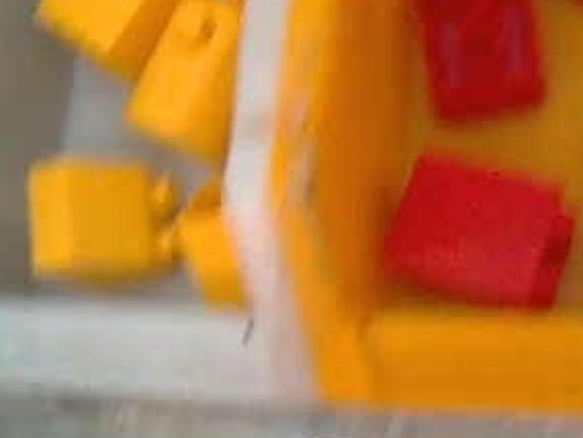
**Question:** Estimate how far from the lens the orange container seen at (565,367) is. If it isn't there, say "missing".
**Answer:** ~17.4 cm

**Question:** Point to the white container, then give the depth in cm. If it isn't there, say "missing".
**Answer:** (95,344), 21.7 cm

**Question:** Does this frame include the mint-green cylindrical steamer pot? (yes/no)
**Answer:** no

